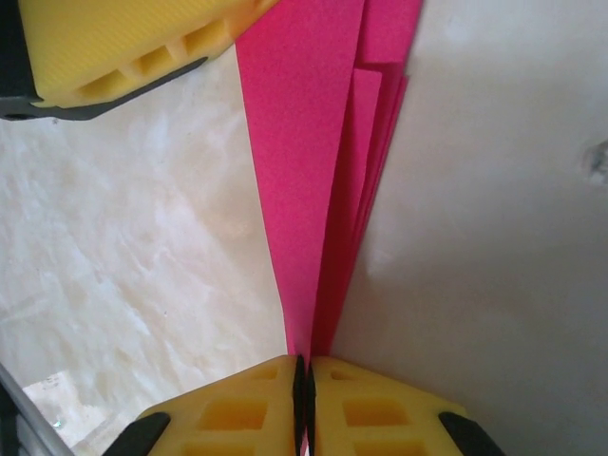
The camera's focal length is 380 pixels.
Operator: How big a vertical shift, in the gripper's own frame, aims the gripper at the layered paper at <304, 142>?
Robot: 5.4cm up
Operator: How far does the arm still need to advance before the fingertips are even with the layered paper at <304, 142>?
Robot: 1.4cm
